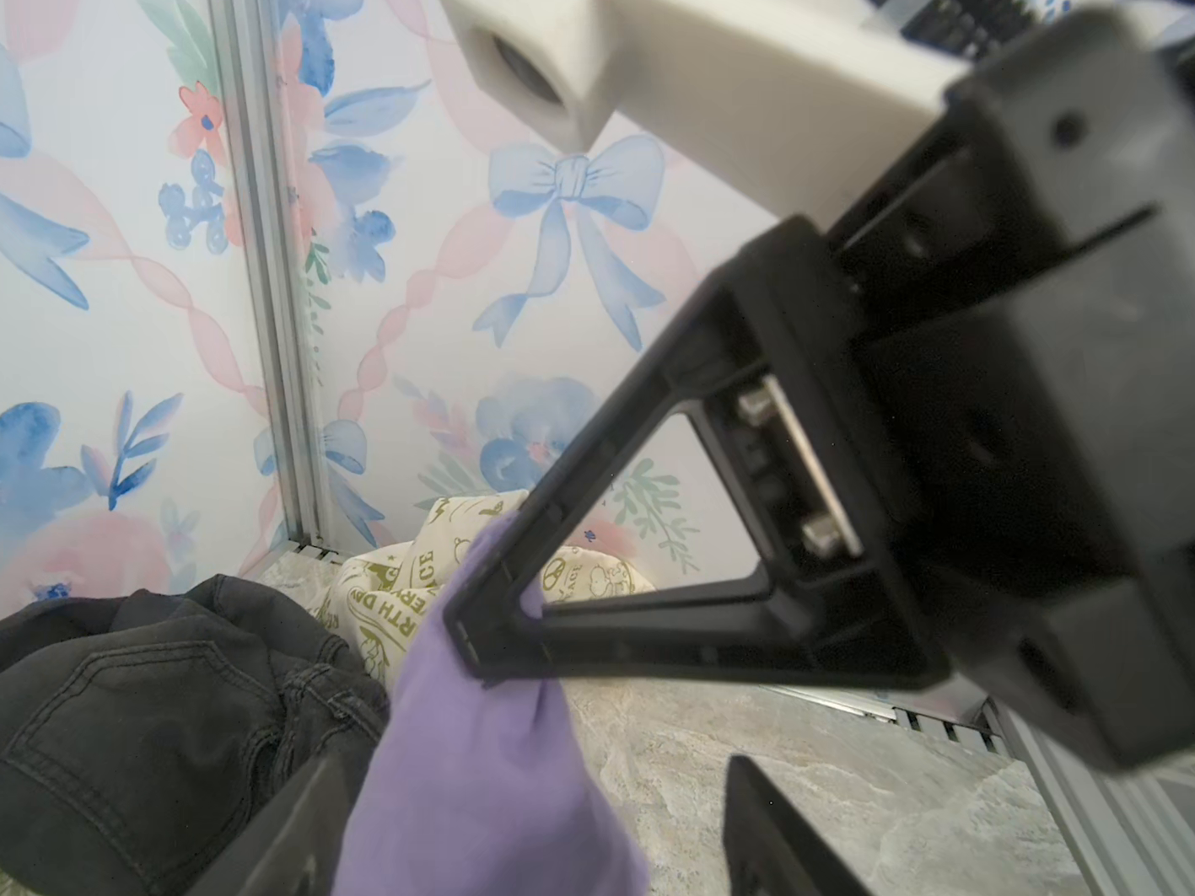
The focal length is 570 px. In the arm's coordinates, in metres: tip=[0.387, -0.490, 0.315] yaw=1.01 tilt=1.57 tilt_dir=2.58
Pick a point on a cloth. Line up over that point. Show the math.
Cloth: at (107, 728)
Where the gripper would land: (521, 877)
Error right in the picture ≈ -0.208 m
Error up in the picture ≈ 0.142 m
Picture right, in the arm's axes = (cos(yaw), sin(yaw)) = (cos(1.01), sin(1.01)) = (0.532, 0.847)
Picture up, in the arm's axes = (-sin(yaw), cos(yaw)) = (-0.847, 0.532)
Move = error right * picture right + error up * picture up = -0.208 * (0.532, 0.847) + 0.142 * (-0.847, 0.532) = (-0.231, -0.101) m
Goal = tip + move = (0.387, -0.490) + (-0.231, -0.101) = (0.156, -0.591) m
Length of the move = sqrt((-0.231)^2 + (-0.101)^2) = 0.252 m
Lined up already (within 0.02 m)? 0.252 >= 0.02, so no
